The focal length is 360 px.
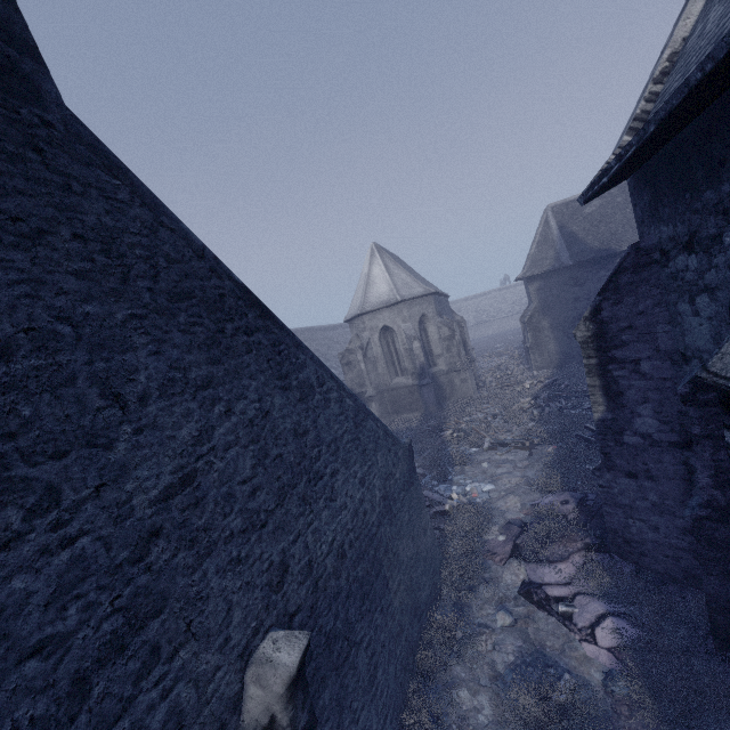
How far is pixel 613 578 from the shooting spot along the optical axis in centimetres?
681

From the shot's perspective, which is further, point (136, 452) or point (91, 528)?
point (136, 452)

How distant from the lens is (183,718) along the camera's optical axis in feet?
8.95

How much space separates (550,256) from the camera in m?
25.3

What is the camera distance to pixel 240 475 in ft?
12.3

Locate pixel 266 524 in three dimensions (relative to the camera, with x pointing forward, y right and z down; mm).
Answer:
(3908, -1056, 1704)

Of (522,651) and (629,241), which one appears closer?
(522,651)

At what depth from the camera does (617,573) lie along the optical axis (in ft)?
21.7

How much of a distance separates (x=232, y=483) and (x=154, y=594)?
3.52 ft

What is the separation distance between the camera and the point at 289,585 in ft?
13.2

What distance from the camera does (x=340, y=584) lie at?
489 centimetres

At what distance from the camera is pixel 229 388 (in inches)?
152

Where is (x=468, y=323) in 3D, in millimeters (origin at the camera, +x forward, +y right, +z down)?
(76500, 21635, -8726)

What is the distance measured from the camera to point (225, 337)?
3.98 metres

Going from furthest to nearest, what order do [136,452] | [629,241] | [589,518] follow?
[629,241] > [589,518] > [136,452]

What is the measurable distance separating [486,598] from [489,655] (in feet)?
4.27

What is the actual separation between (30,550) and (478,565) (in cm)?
828

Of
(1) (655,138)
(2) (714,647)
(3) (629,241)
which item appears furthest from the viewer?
(3) (629,241)

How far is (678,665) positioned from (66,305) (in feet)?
27.2

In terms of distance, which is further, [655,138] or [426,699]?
[426,699]

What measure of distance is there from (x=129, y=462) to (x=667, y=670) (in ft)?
24.0

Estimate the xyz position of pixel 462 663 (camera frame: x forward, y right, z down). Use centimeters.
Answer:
(629, 168, 514)

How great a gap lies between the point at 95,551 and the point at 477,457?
14161mm
